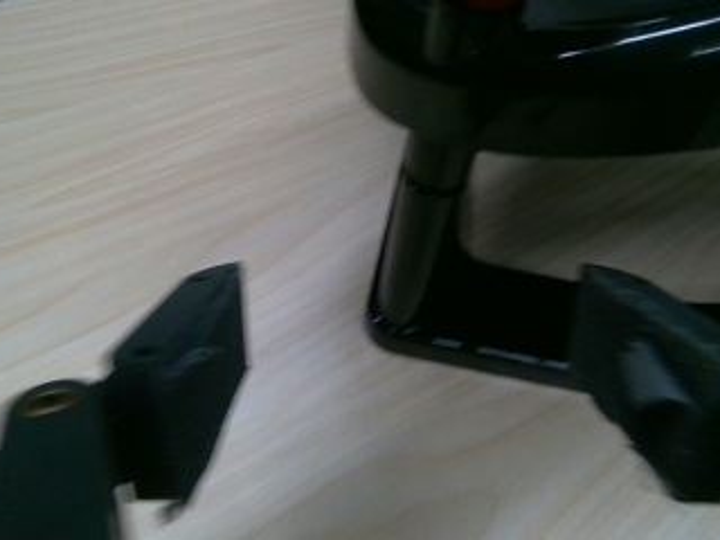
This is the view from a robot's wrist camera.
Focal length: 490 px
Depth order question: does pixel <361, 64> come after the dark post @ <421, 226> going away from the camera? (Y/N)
N

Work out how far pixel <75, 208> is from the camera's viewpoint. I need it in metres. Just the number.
0.202

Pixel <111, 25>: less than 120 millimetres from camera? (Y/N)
N

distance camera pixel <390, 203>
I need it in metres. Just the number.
0.213

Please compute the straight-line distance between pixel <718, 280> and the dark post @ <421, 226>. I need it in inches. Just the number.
5.9

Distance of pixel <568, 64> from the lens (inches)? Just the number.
3.6

